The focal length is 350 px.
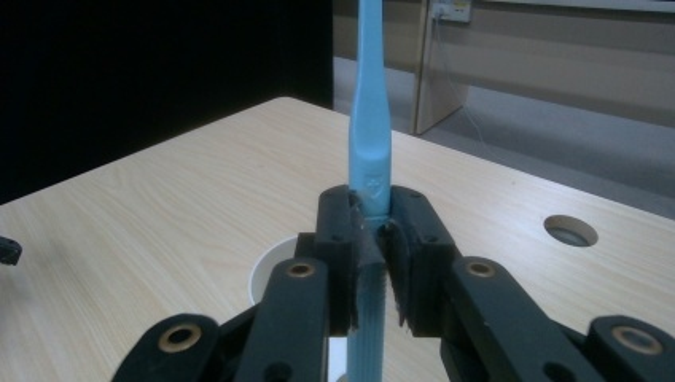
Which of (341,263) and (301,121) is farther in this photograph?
(301,121)

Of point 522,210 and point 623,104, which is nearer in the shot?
point 522,210

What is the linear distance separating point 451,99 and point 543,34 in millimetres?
578

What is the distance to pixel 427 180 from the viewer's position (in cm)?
43.6

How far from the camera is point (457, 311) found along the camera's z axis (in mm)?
66

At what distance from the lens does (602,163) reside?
5.026 feet

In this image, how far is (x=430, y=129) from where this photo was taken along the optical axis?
1.813 m

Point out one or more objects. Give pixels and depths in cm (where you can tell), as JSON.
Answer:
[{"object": "toothbrush", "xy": [370, 152], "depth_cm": 9.7}, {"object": "white mug", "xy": [261, 271]}]

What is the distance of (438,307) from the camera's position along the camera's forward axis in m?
0.076

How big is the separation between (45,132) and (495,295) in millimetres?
714

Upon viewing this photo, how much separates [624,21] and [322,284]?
4.829ft

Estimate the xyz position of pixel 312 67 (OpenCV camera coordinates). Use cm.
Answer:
(-7.2, -36.9, 103.6)

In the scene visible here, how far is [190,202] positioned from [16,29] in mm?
382

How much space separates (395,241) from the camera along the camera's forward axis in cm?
8.9

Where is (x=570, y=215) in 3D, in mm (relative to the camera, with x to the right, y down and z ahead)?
(255, 27, 374)

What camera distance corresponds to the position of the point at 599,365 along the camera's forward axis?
0.055 metres

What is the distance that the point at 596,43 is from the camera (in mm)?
1149

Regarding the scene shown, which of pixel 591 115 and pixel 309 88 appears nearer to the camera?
pixel 309 88
